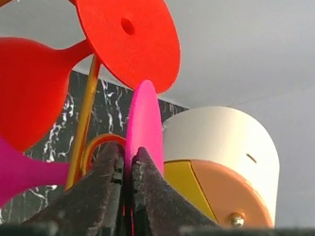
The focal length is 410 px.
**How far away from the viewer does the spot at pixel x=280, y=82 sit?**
The depth is 37.3 inches.

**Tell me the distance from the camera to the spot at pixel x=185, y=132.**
It's about 26.9 inches away.

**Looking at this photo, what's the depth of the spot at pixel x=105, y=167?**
It's about 4.3 inches away.

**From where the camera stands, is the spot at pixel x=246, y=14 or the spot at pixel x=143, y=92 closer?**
The spot at pixel x=143, y=92 is the nearer one.

